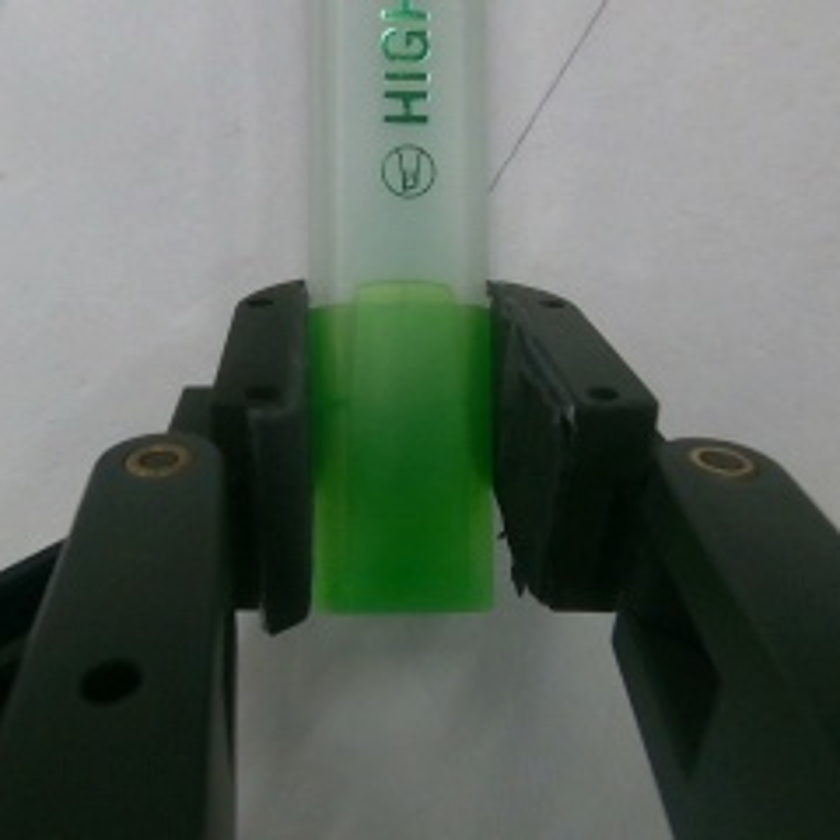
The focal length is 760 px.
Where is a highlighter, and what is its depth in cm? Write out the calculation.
Pixel: (400, 316)
Opposite edges: (313, 307), (484, 305)
Size in pixels = √((484 − 313)² + (307 − 305)²) = 171 px
True size ≈ 2.1 cm
Depth = focal length × true size ÷ size in pixels = 760 × 2.1 ÷ 171 = 9.3 cm
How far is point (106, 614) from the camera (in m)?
0.06
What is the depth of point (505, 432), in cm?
9.0
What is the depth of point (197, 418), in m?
0.09
